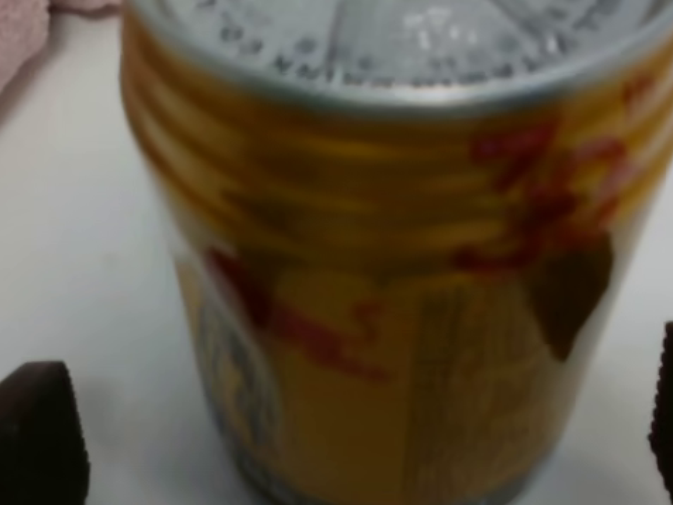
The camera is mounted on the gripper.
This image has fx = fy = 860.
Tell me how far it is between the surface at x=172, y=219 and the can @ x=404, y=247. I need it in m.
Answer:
0.029 meters
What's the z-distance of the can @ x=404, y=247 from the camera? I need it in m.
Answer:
0.076 meters
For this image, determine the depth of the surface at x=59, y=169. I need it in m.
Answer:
0.182 meters
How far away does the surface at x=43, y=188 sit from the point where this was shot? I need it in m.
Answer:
0.180 meters
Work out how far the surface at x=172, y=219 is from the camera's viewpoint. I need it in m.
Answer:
0.092 meters
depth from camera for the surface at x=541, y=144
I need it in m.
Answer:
0.072 meters
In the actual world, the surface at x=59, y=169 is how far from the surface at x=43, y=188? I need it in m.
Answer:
0.006 meters
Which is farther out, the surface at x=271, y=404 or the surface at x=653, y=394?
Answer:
the surface at x=653, y=394
